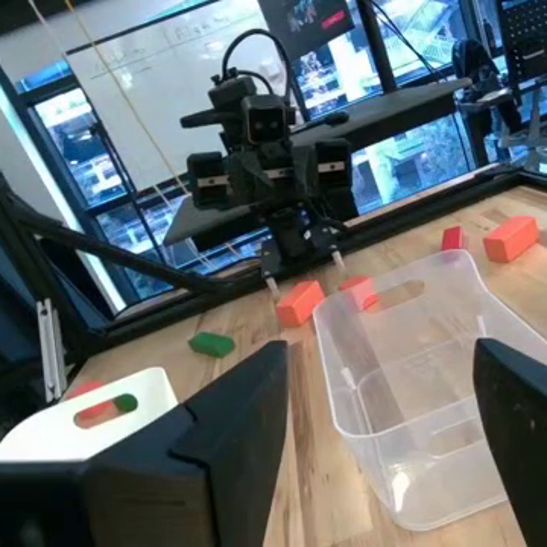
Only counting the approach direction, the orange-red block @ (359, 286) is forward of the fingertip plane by 30.6 centimetres.
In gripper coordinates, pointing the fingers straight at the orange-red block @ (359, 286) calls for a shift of 0.6 centimetres right and 10.6 centimetres down.
